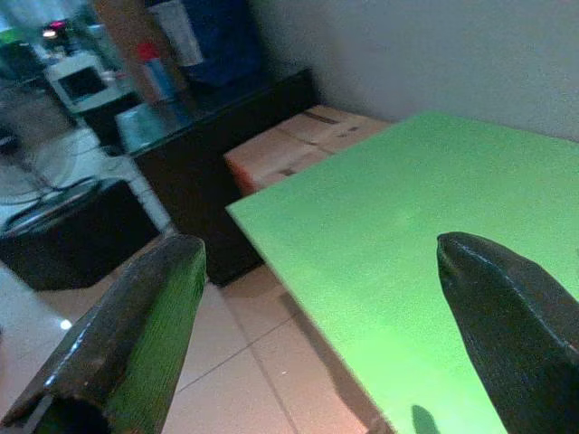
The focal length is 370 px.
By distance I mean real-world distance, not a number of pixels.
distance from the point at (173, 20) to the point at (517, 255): 1115 millimeters
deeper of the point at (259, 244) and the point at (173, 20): the point at (173, 20)
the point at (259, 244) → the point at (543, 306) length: 466 millimeters
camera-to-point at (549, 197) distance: 446 millimeters
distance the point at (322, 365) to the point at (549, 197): 628 millimeters
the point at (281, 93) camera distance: 931 millimeters
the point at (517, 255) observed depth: 81 millimeters
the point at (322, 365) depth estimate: 883 millimeters
